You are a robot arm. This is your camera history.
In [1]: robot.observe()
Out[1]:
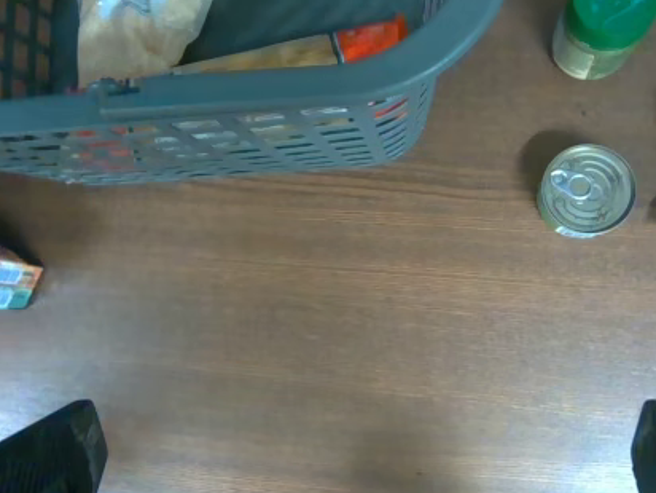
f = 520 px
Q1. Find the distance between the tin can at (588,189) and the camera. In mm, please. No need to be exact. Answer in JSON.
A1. {"result_mm": 411}

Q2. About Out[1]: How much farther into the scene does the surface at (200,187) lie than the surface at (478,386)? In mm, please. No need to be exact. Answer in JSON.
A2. {"result_mm": 75}

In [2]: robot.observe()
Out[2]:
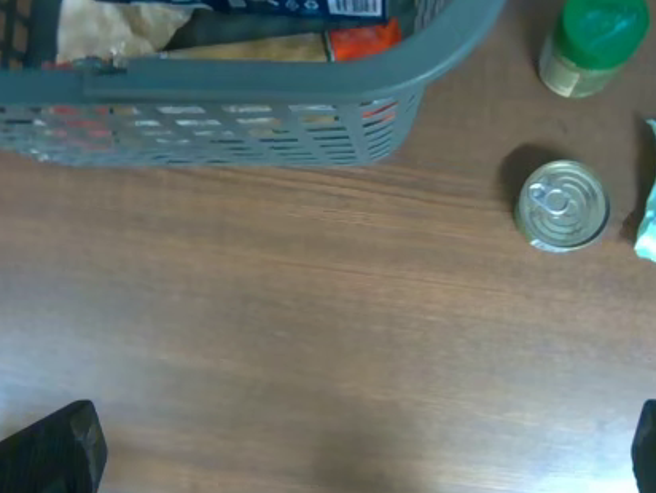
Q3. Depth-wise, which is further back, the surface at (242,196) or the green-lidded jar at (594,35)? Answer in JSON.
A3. {"result": "surface at (242,196)"}

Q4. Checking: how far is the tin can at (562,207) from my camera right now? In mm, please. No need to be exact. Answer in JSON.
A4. {"result_mm": 422}

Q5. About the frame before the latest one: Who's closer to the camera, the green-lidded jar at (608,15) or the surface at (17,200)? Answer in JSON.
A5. {"result": "green-lidded jar at (608,15)"}

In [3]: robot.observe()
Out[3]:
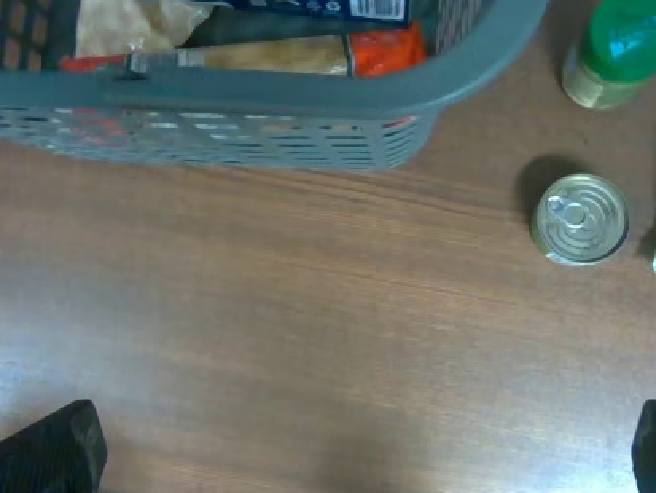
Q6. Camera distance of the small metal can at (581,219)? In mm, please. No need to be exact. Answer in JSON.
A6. {"result_mm": 413}

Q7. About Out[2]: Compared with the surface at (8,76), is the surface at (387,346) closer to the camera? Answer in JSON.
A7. {"result": false}

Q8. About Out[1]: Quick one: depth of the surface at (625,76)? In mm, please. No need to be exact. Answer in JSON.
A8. {"result_mm": 443}

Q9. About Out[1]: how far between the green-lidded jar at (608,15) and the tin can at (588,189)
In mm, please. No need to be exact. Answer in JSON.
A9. {"result_mm": 134}

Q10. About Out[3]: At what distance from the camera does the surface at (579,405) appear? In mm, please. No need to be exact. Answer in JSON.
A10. {"result_mm": 427}

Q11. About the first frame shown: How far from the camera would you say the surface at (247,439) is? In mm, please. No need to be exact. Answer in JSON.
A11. {"result_mm": 483}

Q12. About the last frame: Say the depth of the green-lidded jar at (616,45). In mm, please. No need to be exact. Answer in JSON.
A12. {"result_mm": 371}

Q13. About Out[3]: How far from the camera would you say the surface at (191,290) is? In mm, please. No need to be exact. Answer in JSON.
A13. {"result_mm": 494}

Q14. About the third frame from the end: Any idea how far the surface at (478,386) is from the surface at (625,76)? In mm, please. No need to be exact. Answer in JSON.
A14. {"result_mm": 309}

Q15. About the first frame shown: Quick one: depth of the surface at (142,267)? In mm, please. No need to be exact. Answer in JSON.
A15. {"result_mm": 523}

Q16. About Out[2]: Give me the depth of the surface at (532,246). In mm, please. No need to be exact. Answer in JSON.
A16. {"result_mm": 451}

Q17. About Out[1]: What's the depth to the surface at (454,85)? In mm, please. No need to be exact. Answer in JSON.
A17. {"result_mm": 476}

